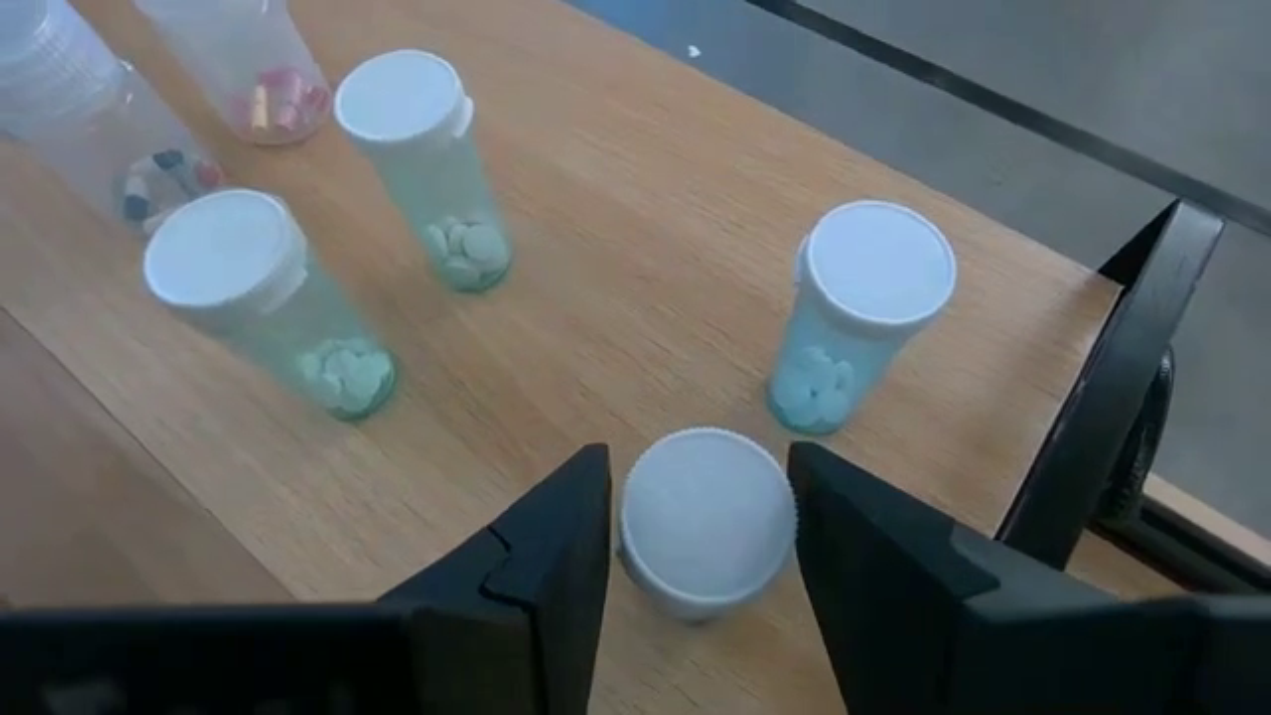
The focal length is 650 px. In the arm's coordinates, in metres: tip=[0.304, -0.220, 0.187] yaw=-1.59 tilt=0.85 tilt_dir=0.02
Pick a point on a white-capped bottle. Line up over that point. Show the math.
White-capped bottle: pixel (706, 521)
Where the gripper would land: (710, 467)
Error right in the image ≈ -0.002 m
Error up in the image ≈ -0.012 m
Image right, in the arm's axes = (cos(yaw), sin(yaw)) = (cos(-1.59), sin(-1.59)) = (-0.019, -1.000)
Image up, in the arm's axes = (-sin(yaw), cos(yaw)) = (1.000, -0.019)
Move = error right × image right + error up × image up = -0.002 × (-0.019, -1.000) + (-0.012) × (1.000, -0.019) = (-0.012, 0.002) m
Goal = tip + move = (0.304, -0.220) + (-0.012, 0.002) = (0.292, -0.218) m
Length of the move = √((-0.012)² + 0.002²) = 0.012 m
Lined up before the move (within 0.02 m)? 0.012 < 0.02, so yes
